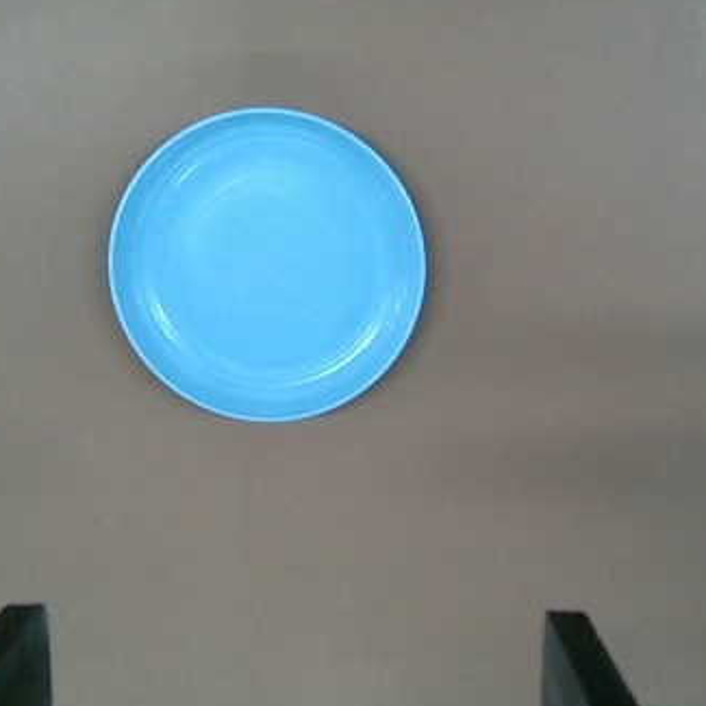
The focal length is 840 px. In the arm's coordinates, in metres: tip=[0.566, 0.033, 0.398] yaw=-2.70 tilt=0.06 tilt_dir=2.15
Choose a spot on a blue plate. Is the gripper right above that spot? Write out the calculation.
Blue plate: pixel (268, 266)
Spot straight below the gripper: (332, 310)
Gap right in the picture ≈ -0.041 m
Gap up in the picture ≈ 0.030 m
Picture right, in the arm's axes = (cos(yaw), sin(yaw)) = (cos(-2.70), sin(-2.70)) = (-0.904, -0.427)
Picture up, in the arm's axes = (-sin(yaw), cos(yaw)) = (0.427, -0.904)
Move = gap right × picture right + gap up × picture up = -0.041 × (-0.904, -0.427) + 0.030 × (0.427, -0.904) = (0.050, -0.010) m
Target = tip + move = (0.566, 0.033) + (0.050, -0.010) = (0.616, 0.023) m
Length of the move = √(0.050² + (-0.010)²) = 0.051 m
Lined up (within 0.02 m)? 0.051 ≥ 0.02, so no
